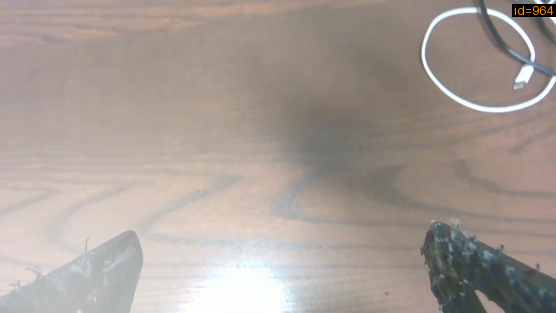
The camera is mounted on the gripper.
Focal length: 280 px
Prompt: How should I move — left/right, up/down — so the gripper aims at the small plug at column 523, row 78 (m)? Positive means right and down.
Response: +0.24, -0.03

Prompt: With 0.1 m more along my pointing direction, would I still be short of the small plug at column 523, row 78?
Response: Yes

